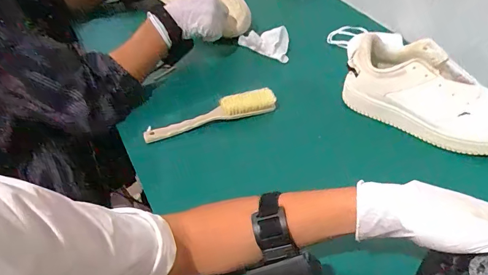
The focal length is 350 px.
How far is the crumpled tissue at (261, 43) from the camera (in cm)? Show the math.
Opposite edges: (237, 42), (289, 42)
True size across the view ≈ 10.5 cm
Size in pixels = 289 - 237 = 52 px
Depth = focal length · true size / size in pixels = 350 · 10.5 / 52 = 70.7 cm
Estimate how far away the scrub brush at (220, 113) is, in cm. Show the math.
Opposite edges: (144, 131), (276, 97)
True size across the view ≈ 22.8 cm
Size in pixels = √((276 - 144)² + (131 - 97)²) = 136 px
Depth = focal length · true size / size in pixels = 350 · 22.8 / 136 = 58.7 cm
